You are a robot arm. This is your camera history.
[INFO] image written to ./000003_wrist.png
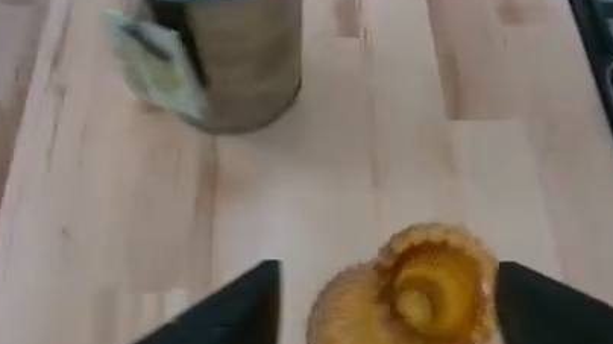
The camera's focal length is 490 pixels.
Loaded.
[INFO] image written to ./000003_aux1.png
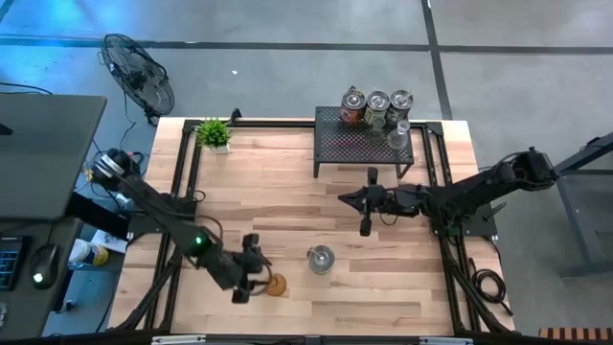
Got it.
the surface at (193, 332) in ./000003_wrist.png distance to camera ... 72 mm
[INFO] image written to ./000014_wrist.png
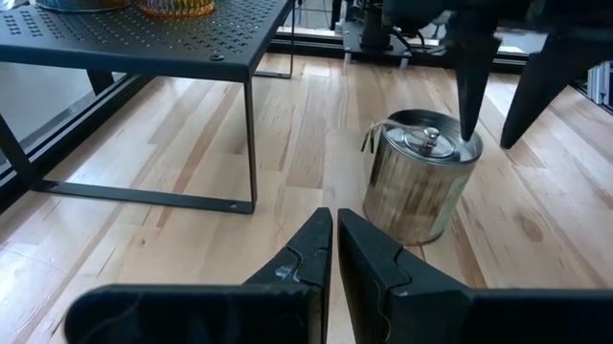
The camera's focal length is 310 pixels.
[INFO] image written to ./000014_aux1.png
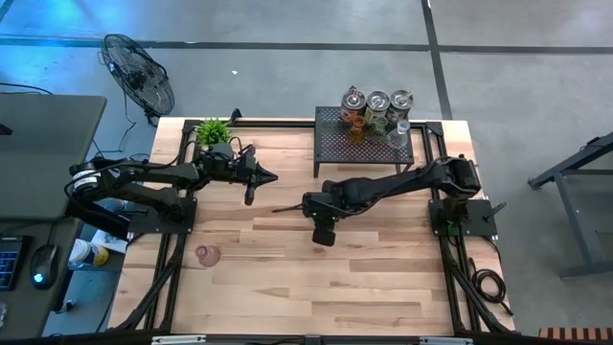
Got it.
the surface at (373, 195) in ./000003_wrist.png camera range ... 251 mm
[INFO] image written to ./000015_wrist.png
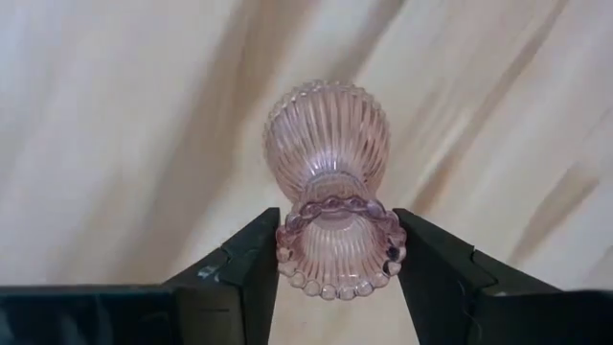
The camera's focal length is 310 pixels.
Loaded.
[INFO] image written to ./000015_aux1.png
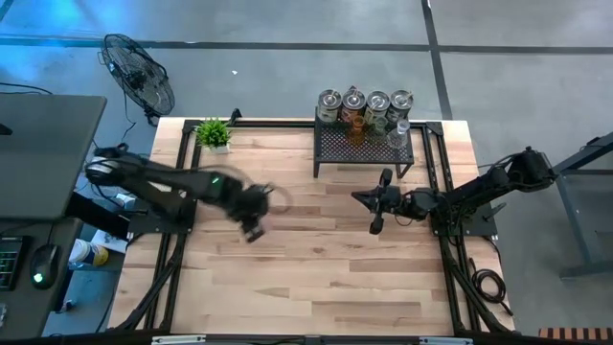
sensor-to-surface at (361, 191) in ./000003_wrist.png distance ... 252 mm
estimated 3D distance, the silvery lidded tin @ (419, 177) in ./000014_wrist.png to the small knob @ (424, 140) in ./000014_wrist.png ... 30 mm
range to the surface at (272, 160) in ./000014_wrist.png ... 348 mm
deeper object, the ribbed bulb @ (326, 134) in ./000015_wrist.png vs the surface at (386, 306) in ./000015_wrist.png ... The surface at (386, 306) in ./000015_wrist.png
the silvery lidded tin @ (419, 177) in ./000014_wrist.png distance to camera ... 226 mm
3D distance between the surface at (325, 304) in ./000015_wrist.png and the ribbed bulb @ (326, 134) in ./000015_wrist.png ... 169 mm
